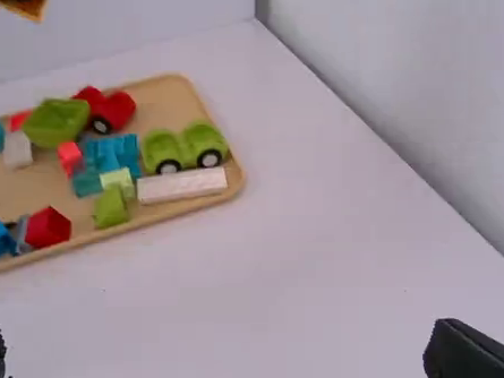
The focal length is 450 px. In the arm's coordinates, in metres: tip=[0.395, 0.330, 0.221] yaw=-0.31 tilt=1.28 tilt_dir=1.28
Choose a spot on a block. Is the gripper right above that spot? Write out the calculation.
Block: at (195, 183)
Where the gripper would land: below the picture
Offset right in the picture ≈ -0.043 m
Offset up in the picture ≈ 0.308 m
Picture right, in the arm's axes = (cos(yaw), sin(yaw)) = (cos(-0.31), sin(-0.31)) = (0.952, -0.305)
Picture up, in the arm's axes = (-sin(yaw), cos(yaw)) = (0.305, 0.952)
Move = offset right · picture right + offset up · picture up = -0.043 · (0.952, -0.305) + 0.308 · (0.305, 0.952) = (0.053, 0.306) m
Target = tip + move = (0.395, 0.330) + (0.053, 0.306) = (0.448, 0.636) m
Distance to move = √(0.053² + 0.306²) = 0.311 m
Lined up (within 0.02 m)? 0.311 ≥ 0.02, so no
